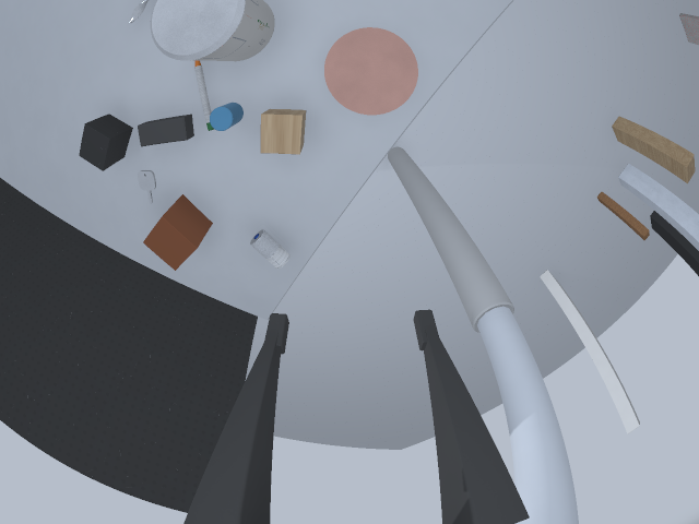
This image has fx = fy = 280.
**Along the viewing direction, how far away is the block near column 283, row 131 (millimeters)? Answer in a sentence.**
The distance from the camera to the block near column 283, row 131 comes out to 234 millimetres.

**How far from the block near column 283, row 131 is the cube near column 178, row 233 (millimeters)? Answer in a sentence.**
The block near column 283, row 131 lies at a distance from the cube near column 178, row 233 of about 165 millimetres.

**Checking: how far is the pen near column 203, row 93 from my camera right now (millimeters)? Answer in a sentence.**
The distance between the lens and the pen near column 203, row 93 is 224 millimetres.

**Find the depth of the key near column 146, row 182. Report lengths in millimeters. Answer in a sentence.**
From the lens, the key near column 146, row 182 is about 282 millimetres away.

